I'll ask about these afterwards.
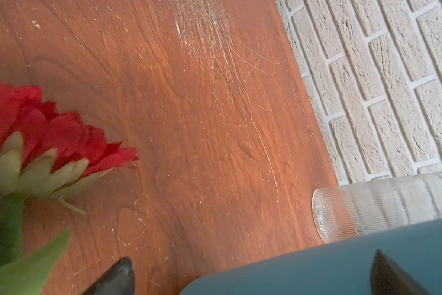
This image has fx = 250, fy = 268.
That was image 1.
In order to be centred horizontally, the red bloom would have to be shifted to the right.
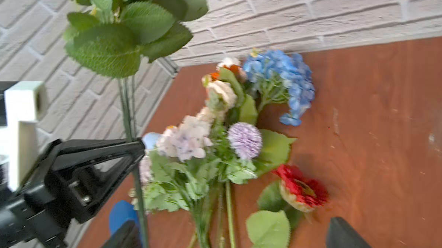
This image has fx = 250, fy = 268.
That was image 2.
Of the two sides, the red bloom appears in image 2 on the right.
